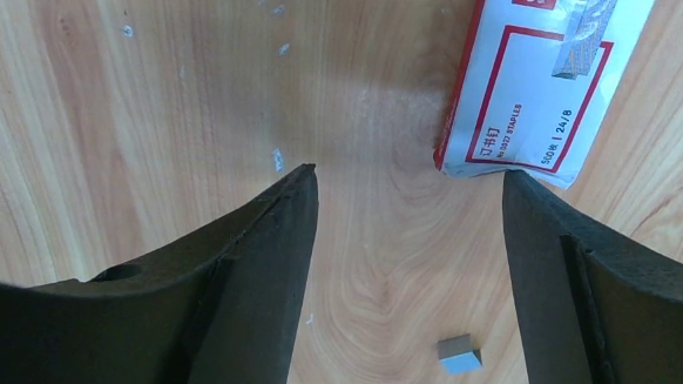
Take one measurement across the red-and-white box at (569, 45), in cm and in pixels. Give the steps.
Actual span ≈ 4.0 cm
Edge pixels: (473, 20), (627, 60)
Apparent span = √((627 − 473)² + (60 − 20)²) = 159 px
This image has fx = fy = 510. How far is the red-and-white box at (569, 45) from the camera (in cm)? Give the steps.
Distance = focal length × actual span / apparent span = 510 × 4.0 / 159 = 12.8 cm
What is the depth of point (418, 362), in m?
0.215
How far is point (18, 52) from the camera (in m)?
0.134
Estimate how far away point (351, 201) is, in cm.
16.4
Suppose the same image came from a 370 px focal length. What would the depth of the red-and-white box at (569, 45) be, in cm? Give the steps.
Distance = focal length × actual span / apparent span = 370 × 4.0 / 159 = 9.3 cm
